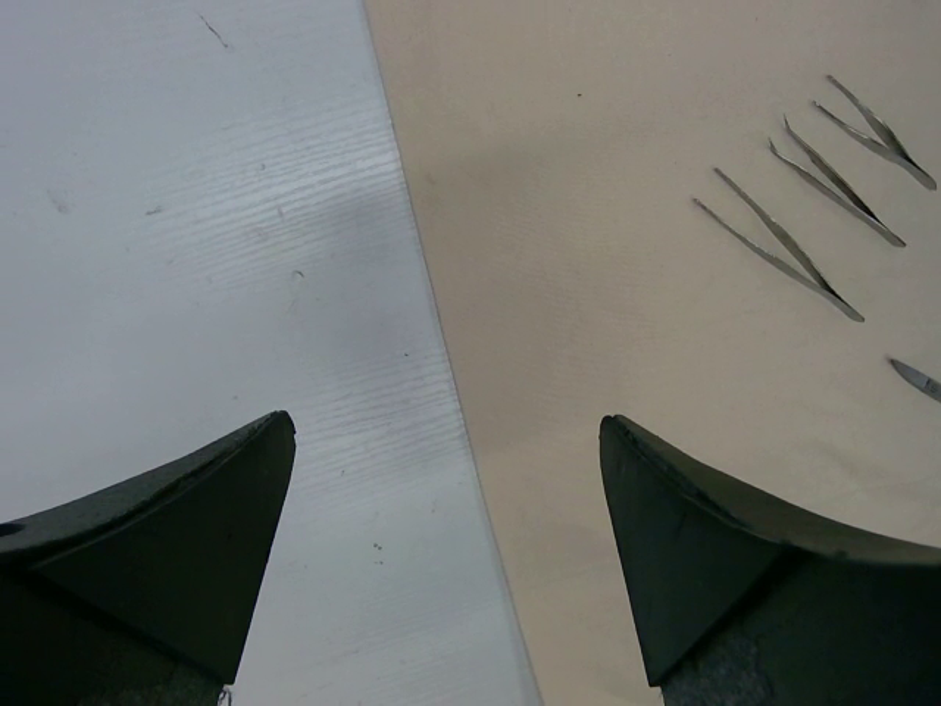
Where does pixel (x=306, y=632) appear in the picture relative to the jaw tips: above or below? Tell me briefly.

Pixel (x=306, y=632) appears below the jaw tips in the picture.

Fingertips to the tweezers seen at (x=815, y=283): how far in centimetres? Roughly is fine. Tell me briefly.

The gap is 30 centimetres.

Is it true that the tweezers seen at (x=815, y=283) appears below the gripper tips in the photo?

No.

